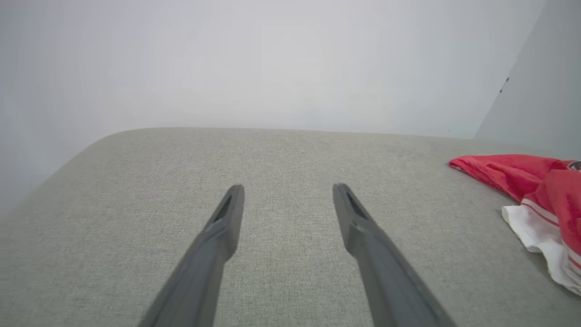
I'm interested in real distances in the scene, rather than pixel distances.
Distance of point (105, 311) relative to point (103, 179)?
approximately 20.0 cm
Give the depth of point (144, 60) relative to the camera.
approximately 49.7 cm
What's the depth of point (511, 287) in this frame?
approximately 20.5 cm
